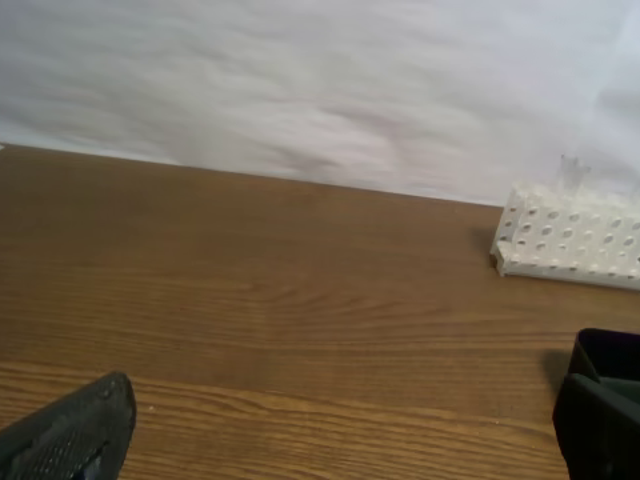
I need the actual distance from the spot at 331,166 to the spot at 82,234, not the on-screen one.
33.0 centimeters
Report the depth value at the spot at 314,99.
58.7 centimeters
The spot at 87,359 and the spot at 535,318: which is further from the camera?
the spot at 535,318
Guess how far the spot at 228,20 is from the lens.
55.1 centimeters
